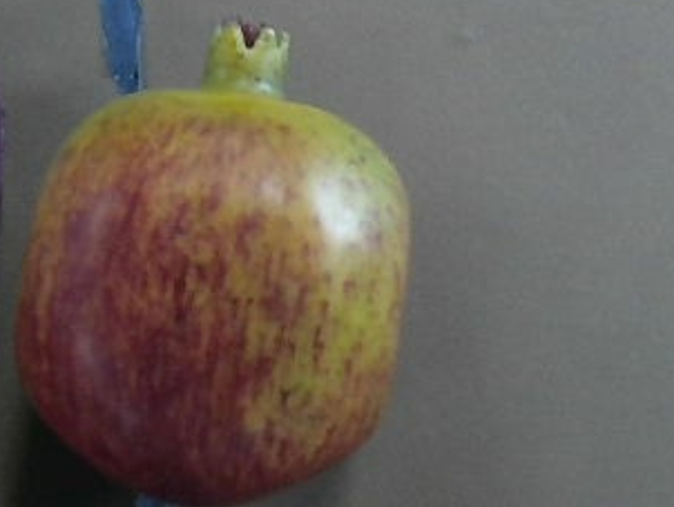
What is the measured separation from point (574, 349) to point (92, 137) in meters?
0.121

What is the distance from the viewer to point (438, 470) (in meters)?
0.232

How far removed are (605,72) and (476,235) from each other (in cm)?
5.0

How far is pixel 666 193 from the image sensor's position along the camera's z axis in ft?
0.790

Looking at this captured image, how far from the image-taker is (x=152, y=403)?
165 millimetres

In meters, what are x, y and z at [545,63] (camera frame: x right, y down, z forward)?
(0.049, -0.045, 0.244)

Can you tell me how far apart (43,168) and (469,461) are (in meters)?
0.118

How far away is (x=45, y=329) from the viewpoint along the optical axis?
6.65 inches

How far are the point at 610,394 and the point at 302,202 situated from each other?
0.103 m

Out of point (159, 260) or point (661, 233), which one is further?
point (661, 233)

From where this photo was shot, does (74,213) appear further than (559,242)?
No

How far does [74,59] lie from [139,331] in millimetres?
103

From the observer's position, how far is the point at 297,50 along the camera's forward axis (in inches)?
9.56

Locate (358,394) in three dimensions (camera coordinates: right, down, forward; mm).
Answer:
(3, 24, 176)

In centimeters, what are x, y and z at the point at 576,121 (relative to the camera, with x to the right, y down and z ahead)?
(5.6, -3.1, 24.2)

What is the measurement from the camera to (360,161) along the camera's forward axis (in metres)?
0.178

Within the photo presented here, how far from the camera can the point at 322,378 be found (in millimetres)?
169

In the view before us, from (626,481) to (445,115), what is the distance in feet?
0.297

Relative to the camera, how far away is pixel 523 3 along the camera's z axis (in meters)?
0.245

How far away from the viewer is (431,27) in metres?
0.244

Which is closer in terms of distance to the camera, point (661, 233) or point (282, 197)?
point (282, 197)
